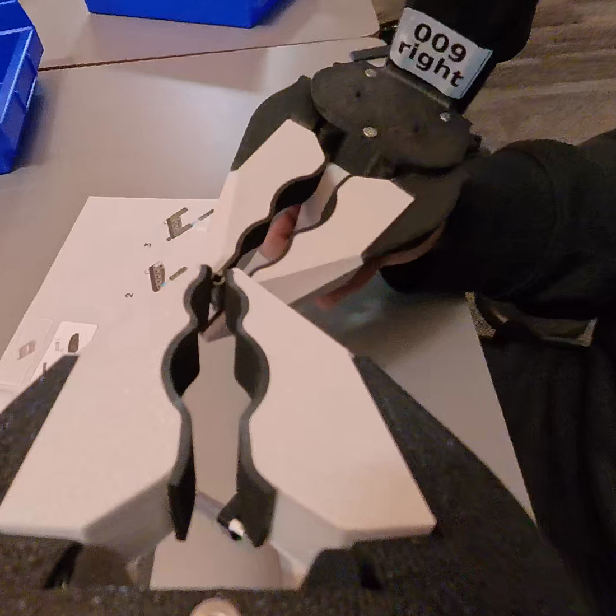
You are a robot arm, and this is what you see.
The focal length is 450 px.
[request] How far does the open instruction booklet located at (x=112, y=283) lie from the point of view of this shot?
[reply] 0.311 metres
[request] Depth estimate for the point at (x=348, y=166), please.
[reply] 0.211 metres
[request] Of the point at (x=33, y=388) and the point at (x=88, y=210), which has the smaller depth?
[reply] The point at (x=33, y=388)
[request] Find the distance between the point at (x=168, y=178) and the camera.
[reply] 0.386 metres
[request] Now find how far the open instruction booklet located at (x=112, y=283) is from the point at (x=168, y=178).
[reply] 0.123 metres
